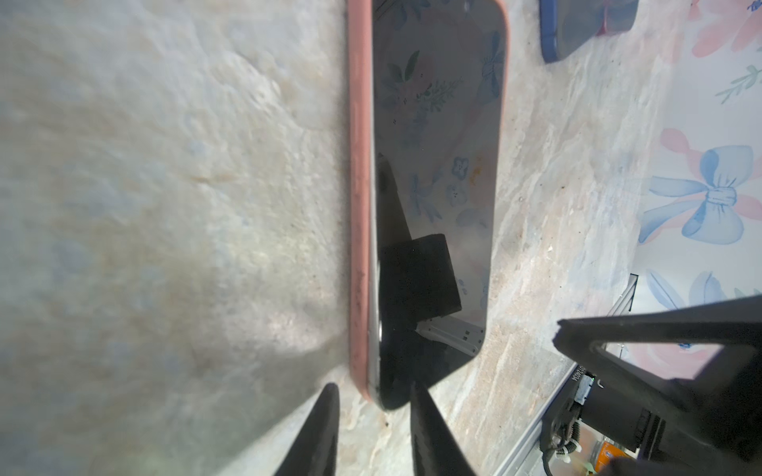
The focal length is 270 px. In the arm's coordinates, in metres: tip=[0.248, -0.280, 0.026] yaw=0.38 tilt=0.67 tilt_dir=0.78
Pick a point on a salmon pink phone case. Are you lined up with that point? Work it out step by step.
Salmon pink phone case: at (358, 185)
Where the gripper would land if lowered straight down: (361, 386)
Error right in the picture: about 0.003 m
Error up in the picture: about 0.069 m
Picture right, in the arm's axes = (cos(yaw), sin(yaw)) = (cos(0.38), sin(0.38)) = (0.929, 0.371)
Picture up, in the arm's axes = (-sin(yaw), cos(yaw)) = (-0.371, 0.929)
Move = error right * picture right + error up * picture up = 0.003 * (0.929, 0.371) + 0.069 * (-0.371, 0.929) = (-0.023, 0.065) m
Goal = tip + move = (0.248, -0.280) + (-0.023, 0.065) = (0.225, -0.215) m
Distance to move = sqrt((-0.023)^2 + 0.065^2) = 0.069 m
Lined up (within 0.02 m)? 0.069 >= 0.02, so no
